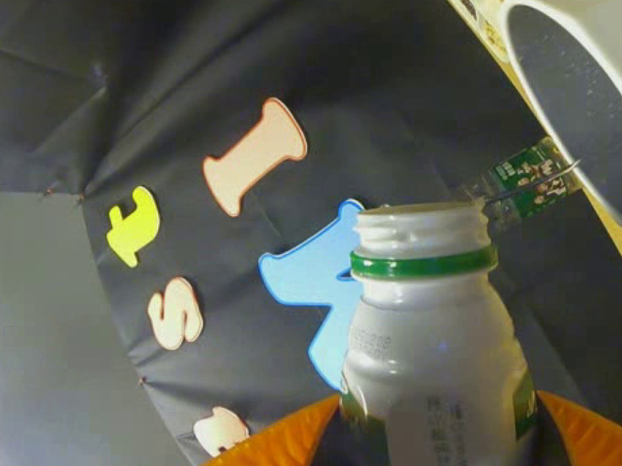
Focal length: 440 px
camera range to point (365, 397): 102 mm
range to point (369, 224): 103 mm
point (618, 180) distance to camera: 92 mm
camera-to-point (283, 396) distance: 885 mm
